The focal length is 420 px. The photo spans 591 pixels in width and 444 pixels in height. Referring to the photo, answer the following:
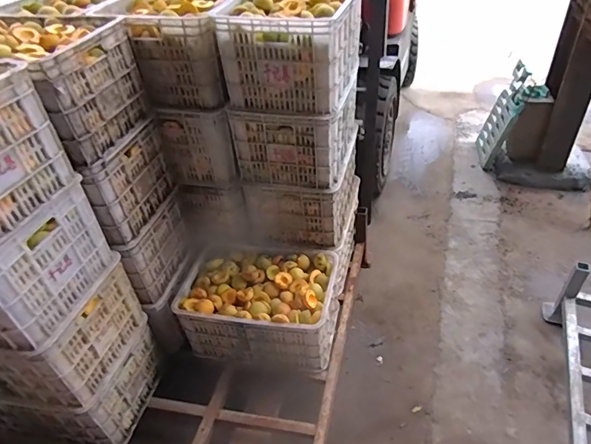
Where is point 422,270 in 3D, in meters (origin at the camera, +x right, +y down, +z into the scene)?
(0.595, 0.230, 1.899)

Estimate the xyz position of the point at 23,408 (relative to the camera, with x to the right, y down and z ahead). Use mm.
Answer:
(-775, 540, 1264)

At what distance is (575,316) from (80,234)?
1666mm

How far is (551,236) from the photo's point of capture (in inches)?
79.35

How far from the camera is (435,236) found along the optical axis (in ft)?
6.748

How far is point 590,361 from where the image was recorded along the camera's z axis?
157.1 cm

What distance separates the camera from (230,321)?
4.495ft

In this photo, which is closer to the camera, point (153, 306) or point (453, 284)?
point (153, 306)

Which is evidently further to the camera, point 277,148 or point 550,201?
point 550,201

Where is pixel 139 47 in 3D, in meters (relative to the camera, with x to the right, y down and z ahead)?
(-0.429, -0.485, 1.247)

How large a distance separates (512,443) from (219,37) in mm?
1497

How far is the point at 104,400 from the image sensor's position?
48.47 inches

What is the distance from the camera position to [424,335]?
1.636m

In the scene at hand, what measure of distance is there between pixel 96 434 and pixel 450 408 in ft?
3.714

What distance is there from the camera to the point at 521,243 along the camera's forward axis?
1.984 metres

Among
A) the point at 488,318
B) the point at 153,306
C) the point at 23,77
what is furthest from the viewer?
the point at 488,318

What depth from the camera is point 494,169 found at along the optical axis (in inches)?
94.99

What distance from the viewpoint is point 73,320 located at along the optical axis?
1.104 m

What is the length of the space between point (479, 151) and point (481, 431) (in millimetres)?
1776

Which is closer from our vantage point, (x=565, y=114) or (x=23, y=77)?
(x=23, y=77)

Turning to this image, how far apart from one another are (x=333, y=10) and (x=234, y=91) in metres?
0.360

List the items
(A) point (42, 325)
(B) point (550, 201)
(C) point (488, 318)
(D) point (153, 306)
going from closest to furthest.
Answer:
(A) point (42, 325)
(D) point (153, 306)
(C) point (488, 318)
(B) point (550, 201)

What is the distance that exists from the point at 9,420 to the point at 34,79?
104.0 cm
